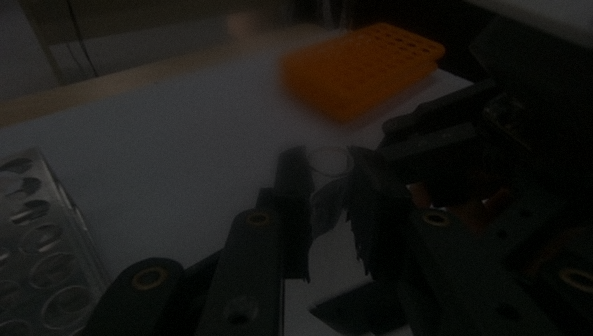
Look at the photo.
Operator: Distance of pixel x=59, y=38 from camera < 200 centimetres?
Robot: Yes.
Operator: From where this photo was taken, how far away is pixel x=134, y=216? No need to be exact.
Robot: Roughly 26 centimetres.
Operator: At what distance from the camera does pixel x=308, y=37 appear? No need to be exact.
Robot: Roughly 62 centimetres.
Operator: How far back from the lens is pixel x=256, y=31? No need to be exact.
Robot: Roughly 177 centimetres.
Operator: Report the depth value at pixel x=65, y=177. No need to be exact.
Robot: Roughly 29 centimetres.
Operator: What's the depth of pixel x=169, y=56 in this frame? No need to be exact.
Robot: Roughly 190 centimetres.
